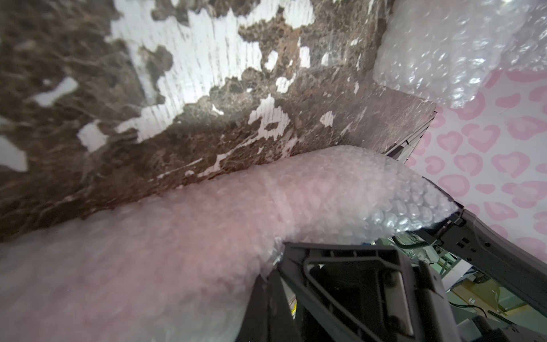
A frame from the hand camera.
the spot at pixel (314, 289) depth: 4 inches
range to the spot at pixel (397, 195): 5 inches
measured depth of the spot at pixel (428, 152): 24 inches
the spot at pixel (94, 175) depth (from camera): 3 inches
